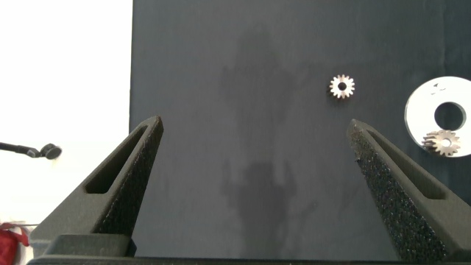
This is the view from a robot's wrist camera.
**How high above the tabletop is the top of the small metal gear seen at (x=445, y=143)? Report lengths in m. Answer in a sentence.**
Measured up from the tabletop, the highest point of the small metal gear seen at (x=445, y=143) is at 0.02 meters.

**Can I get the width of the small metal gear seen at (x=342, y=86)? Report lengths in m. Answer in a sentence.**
The real width of the small metal gear seen at (x=342, y=86) is roughly 0.04 meters.

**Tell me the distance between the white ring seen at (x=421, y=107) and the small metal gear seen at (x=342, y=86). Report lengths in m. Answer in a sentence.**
The actual distance between the white ring seen at (x=421, y=107) and the small metal gear seen at (x=342, y=86) is close to 0.14 meters.

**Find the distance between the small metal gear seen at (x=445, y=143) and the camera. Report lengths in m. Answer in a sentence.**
From where the picture was taken, the small metal gear seen at (x=445, y=143) is about 0.39 meters away.

